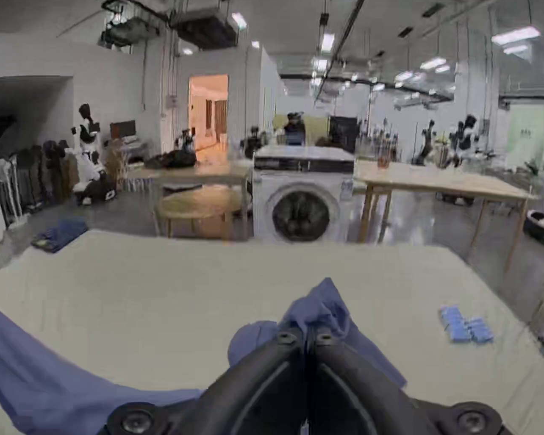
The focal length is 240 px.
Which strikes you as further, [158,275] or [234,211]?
[234,211]

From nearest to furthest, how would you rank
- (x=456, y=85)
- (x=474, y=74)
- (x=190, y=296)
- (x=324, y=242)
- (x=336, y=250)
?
(x=190, y=296)
(x=336, y=250)
(x=324, y=242)
(x=474, y=74)
(x=456, y=85)

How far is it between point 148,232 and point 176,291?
1968mm

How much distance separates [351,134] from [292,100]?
225.8 cm

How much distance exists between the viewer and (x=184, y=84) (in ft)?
18.593

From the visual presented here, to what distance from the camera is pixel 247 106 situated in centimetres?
581.3

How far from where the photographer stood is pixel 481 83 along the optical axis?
151.40 inches

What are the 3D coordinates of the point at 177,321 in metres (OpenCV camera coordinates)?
(-0.244, 0.259, 0.547)

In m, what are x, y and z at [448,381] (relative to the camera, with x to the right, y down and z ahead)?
(0.355, 0.347, 0.328)

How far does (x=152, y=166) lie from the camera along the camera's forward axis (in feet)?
5.486

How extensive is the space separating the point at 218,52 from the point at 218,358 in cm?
682.2

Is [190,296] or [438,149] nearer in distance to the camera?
[190,296]

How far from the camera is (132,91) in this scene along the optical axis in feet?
16.182

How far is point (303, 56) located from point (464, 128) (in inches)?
226.42

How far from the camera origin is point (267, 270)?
77.9cm

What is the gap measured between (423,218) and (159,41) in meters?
6.907

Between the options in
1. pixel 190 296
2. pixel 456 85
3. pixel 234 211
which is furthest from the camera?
pixel 456 85

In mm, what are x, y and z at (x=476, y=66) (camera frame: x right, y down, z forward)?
(5016, -3923, 3735)

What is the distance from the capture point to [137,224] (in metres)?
2.541

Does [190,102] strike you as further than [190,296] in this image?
Yes

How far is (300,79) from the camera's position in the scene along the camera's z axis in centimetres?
701.9

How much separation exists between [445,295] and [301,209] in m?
0.978

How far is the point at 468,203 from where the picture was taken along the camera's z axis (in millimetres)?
3122
